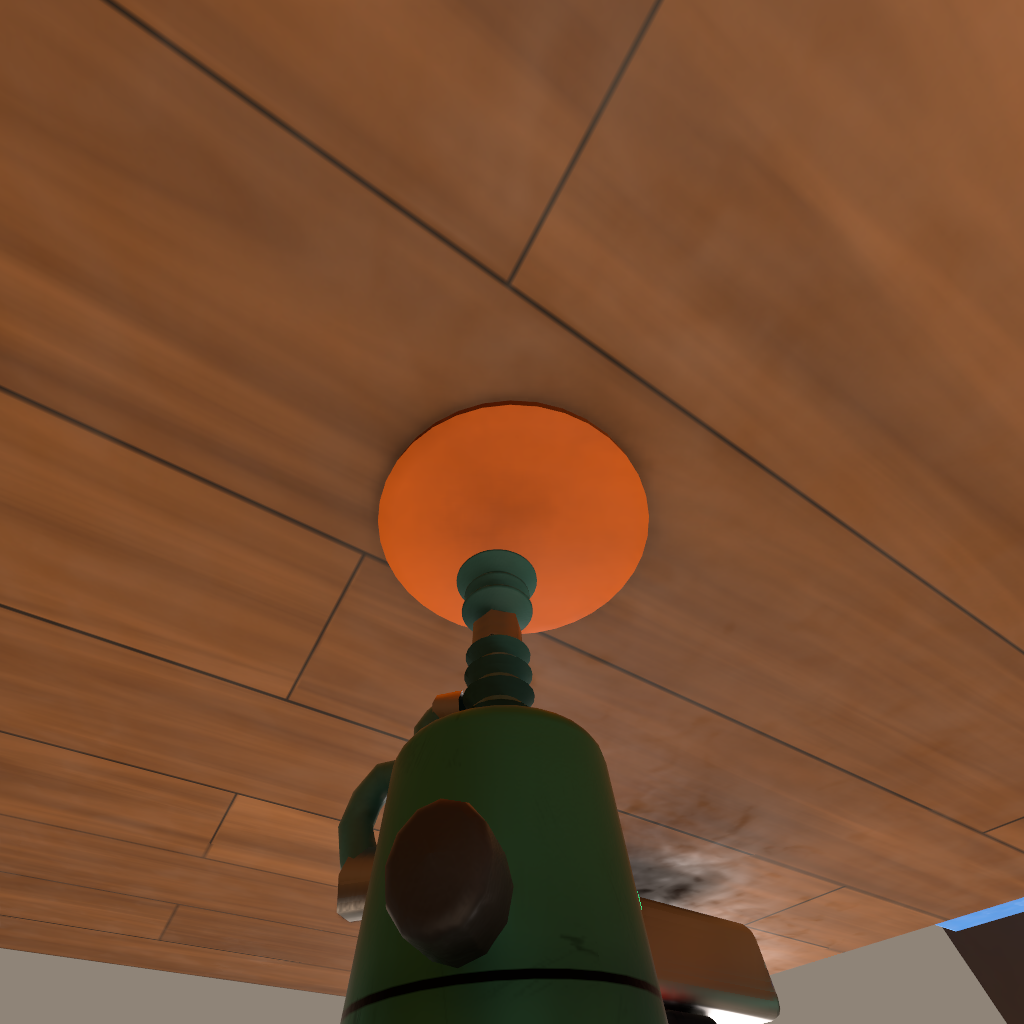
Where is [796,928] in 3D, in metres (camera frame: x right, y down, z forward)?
(0.296, 0.433, 0.411)

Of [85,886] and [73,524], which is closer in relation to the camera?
[73,524]

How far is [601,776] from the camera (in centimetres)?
6.4

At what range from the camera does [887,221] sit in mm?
115

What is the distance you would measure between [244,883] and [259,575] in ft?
1.207

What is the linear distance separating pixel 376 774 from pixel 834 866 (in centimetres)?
46.8

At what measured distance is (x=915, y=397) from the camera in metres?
0.140

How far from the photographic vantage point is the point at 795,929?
1.352ft

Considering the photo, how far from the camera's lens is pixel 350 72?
100mm

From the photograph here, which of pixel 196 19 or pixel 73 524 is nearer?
pixel 196 19

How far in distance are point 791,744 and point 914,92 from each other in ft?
0.983

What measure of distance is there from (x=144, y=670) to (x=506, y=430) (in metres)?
0.237

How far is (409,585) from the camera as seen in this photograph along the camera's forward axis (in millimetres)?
173

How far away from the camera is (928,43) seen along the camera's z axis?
0.320 ft

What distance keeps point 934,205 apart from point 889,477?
9.0 centimetres

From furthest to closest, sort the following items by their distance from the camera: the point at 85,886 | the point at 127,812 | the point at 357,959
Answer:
the point at 85,886 → the point at 127,812 → the point at 357,959

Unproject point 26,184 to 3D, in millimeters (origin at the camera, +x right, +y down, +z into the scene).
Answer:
(-136, -92, 111)

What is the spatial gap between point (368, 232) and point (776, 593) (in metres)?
0.217

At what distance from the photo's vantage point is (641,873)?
0.342 m

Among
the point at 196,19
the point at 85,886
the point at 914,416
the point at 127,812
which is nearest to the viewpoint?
the point at 196,19

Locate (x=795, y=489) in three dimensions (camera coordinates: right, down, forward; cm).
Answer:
(11.4, -0.9, 15.8)

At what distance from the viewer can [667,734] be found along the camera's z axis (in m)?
0.241

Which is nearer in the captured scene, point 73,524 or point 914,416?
point 914,416
